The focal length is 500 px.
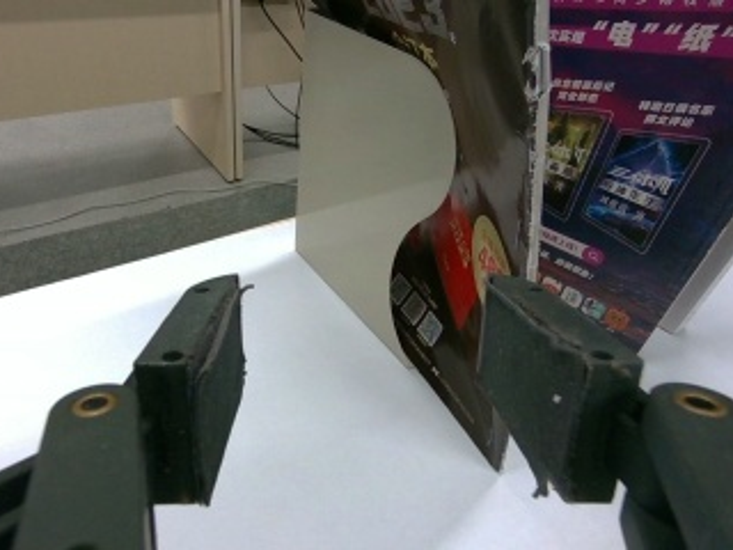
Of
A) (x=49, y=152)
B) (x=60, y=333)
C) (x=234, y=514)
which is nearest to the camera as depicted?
(x=234, y=514)

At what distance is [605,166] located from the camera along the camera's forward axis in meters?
0.299

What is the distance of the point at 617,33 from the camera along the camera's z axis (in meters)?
0.272

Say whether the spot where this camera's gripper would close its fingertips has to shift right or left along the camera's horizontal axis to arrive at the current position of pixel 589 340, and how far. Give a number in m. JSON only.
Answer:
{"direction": "right", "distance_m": 0.035}

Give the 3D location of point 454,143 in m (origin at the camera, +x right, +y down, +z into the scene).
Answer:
(0.037, -0.057, 0.218)

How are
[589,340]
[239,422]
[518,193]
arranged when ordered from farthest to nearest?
[239,422]
[518,193]
[589,340]

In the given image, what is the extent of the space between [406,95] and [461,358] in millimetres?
140

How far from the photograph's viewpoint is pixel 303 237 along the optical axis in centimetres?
36.6

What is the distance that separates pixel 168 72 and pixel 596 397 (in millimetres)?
1574

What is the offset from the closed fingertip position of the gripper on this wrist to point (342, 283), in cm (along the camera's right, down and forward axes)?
(-1.6, -0.2, 22.6)

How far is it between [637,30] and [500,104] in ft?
0.497

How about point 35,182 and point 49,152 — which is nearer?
point 35,182

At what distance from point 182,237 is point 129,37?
0.559 metres

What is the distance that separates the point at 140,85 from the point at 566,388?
5.115ft

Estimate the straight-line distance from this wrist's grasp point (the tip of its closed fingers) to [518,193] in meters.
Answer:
0.086

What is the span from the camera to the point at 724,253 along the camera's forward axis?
328mm

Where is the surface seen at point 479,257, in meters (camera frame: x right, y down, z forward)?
(0.050, -0.008, 0.225)

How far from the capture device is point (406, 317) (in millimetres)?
316

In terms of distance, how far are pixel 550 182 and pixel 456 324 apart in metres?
0.120

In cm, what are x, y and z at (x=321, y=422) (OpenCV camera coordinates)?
(-2.5, 8.1, 27.0)

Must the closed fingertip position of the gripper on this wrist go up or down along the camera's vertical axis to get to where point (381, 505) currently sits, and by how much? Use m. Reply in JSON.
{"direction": "down", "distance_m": 0.103}

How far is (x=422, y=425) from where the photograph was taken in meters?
0.279

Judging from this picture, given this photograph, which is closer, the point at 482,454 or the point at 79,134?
the point at 482,454

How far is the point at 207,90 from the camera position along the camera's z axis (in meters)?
1.502

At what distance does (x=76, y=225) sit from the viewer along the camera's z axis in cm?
143.2

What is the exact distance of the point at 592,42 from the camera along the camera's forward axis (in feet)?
0.924

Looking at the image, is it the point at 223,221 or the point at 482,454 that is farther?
the point at 223,221
